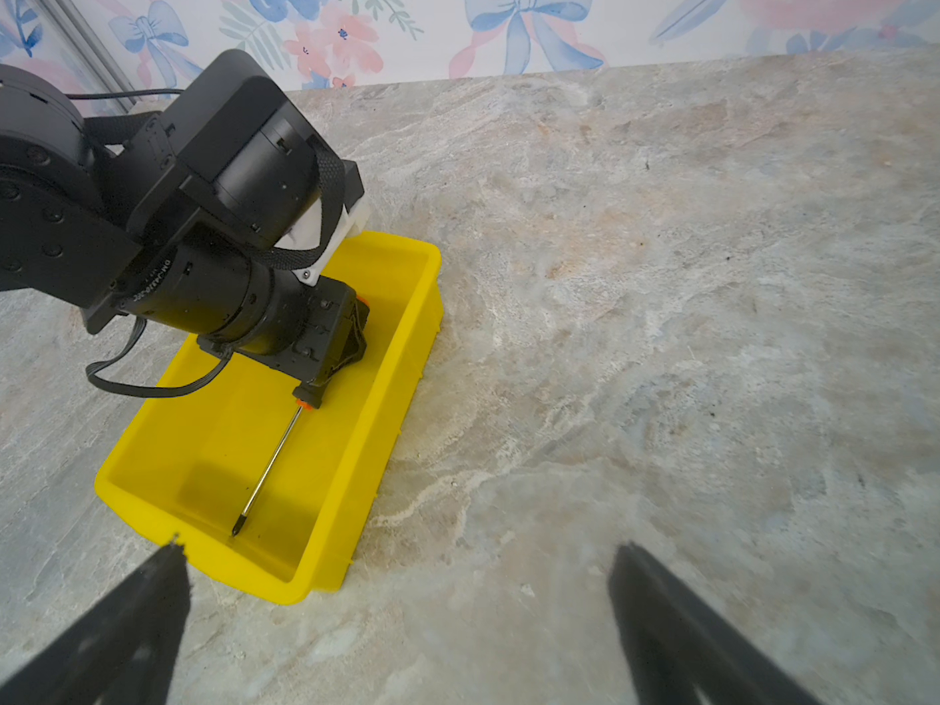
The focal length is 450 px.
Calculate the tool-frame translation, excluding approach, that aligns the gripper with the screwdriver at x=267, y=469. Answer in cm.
Shift 10.4 cm left and 17.6 cm down.
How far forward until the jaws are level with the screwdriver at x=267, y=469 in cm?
About 20.4 cm, forward only.
